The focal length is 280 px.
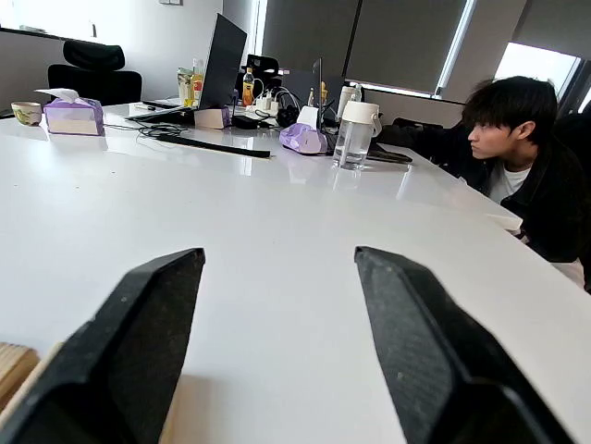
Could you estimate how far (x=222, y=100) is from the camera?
91.0 cm

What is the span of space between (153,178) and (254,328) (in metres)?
0.332

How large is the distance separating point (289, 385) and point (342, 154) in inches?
23.89

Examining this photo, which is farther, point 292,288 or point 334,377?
point 292,288

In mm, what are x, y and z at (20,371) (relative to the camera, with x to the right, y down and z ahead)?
(-133, 72, 128)

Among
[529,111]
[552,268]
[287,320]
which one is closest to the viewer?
[287,320]

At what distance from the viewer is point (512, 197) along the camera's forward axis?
83.2cm

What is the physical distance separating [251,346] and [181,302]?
11.9cm

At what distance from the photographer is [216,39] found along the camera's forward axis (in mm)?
787

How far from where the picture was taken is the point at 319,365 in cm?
17.8

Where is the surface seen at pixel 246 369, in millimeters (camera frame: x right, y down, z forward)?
(-30, 91, 168)

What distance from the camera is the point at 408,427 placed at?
2.49 inches

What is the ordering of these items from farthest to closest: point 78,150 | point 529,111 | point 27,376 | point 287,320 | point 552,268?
point 529,111 > point 78,150 > point 552,268 > point 287,320 > point 27,376

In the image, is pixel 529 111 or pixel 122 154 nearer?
pixel 122 154

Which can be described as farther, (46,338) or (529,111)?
(529,111)

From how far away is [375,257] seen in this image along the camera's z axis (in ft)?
0.278

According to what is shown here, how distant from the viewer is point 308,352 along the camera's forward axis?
7.30 inches

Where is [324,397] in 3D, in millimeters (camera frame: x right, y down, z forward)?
(17, 102, 159)

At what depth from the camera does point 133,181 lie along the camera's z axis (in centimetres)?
40.9

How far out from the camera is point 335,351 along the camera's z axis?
189 millimetres

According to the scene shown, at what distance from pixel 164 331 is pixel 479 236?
1.485 feet

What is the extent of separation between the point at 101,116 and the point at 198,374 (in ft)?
2.214
